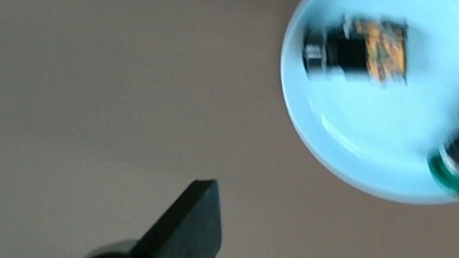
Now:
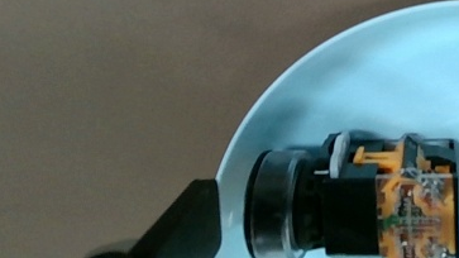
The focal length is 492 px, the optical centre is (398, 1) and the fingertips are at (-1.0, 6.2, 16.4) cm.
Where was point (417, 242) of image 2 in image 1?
[386, 70]
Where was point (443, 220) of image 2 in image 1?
[398, 60]
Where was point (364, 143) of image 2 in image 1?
[361, 21]
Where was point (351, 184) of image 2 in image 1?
[355, 42]
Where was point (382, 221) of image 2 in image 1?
[369, 59]
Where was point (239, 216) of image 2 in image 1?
[297, 58]
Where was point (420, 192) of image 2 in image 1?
[389, 46]
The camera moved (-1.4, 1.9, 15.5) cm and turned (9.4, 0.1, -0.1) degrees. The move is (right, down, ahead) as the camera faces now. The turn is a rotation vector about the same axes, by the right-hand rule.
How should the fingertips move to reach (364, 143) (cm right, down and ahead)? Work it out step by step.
In image 1: (361, 21)
Lens distortion: small
Without the rotation = (361, 21) rotated by (-9.4, -0.1, 0.1) degrees = (359, 103)
Shift in y = 103 - 143 = -40 px
Pixels from centre = 103 - 1 = 102 px
Depth = (focal length * move down - pixels from centre * move ahead) / shift = (492 * 1.9 - 102 * 15.5) / (-40) = (934.8 - 1581) / (-40) = -646.2 / (-40) = 16.2 cm
Right of the camera = (x - centre x) * depth / focal length = (364 - 398) * 16.2 / 492 = -1.1 cm
Down from the camera = (y - centre y) * depth / focal length = (143 - 1) * 16.2 / 492 = 4.7 cm
From the fingertips = (right, down, depth) - fingertips = (-1.1, 4.7, 16.2) - (-1.0, 6.2, 16.4) = (-0.1, -1.5, -0.2) cm
Between the fingers? maybe
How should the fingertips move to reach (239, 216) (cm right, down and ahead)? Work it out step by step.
In image 1: (297, 58)
Lens distortion: small
Without the rotation = (297, 58) rotated by (-9.4, -0.1, 0.1) degrees = (293, 142)
Shift in y = 142 - 216 = -74 px
Pixels from centre = 142 - 1 = 141 px
Depth = (focal length * move down - pixels from centre * move ahead) / shift = (492 * 1.9 - 141 * 15.5) / (-74) = (934.8 - 2185.5) / (-74) = -1250.7 / (-74) = 16.9 cm
Right of the camera = (x - centre x) * depth / focal length = (239 - 398) * 16.9 / 492 = -5.5 cm
Down from the camera = (y - centre y) * depth / focal length = (216 - 1) * 16.9 / 492 = 7.4 cm
From the fingertips = (right, down, depth) - fingertips = (-5.5, 7.4, 16.9) - (-1.0, 6.2, 16.4) = (-4.5, 1.2, 0.5) cm
Between the fingers? maybe
